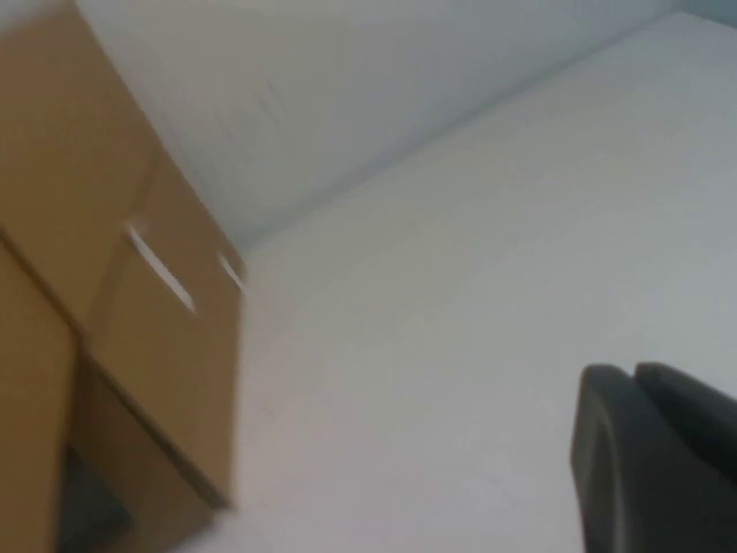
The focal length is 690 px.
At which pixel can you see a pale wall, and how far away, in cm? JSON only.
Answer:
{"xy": [347, 80], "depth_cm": 70.9}

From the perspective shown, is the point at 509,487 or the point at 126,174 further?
the point at 126,174

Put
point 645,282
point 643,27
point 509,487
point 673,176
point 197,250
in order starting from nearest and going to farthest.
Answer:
point 509,487, point 645,282, point 673,176, point 197,250, point 643,27

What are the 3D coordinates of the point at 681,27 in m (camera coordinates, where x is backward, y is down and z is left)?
(-0.673, -0.247, -0.309)

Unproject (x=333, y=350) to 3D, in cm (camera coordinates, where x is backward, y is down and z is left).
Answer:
(-53.2, 5.1, 2.0)

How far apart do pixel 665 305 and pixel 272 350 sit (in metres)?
0.32

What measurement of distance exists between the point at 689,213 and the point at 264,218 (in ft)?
1.52

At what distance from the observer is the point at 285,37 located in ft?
2.20

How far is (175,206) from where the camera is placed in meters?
0.61

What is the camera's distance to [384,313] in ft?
1.75

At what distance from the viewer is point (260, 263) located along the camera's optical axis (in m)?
0.74

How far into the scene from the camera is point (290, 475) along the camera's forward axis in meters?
0.45

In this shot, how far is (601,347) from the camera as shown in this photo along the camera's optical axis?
38.7 centimetres

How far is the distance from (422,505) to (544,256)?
0.20 m

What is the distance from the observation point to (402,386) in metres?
0.46

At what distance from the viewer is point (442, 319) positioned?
48.7 centimetres

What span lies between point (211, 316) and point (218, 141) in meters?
0.23

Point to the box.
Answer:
[103, 288]

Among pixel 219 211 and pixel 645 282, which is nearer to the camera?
pixel 645 282
